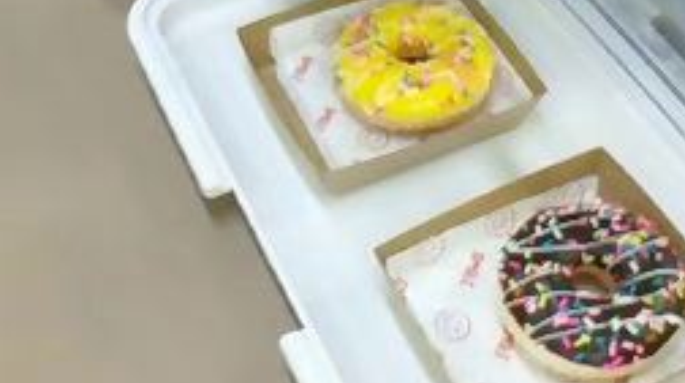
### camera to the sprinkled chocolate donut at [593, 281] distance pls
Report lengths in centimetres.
It's roughly 45.8 centimetres from the lens.

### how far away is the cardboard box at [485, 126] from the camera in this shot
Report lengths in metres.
It's 0.543 metres away.

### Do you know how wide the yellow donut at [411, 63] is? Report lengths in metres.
About 0.091 metres across.

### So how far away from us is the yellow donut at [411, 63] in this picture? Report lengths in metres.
It's roughly 0.558 metres from the lens.

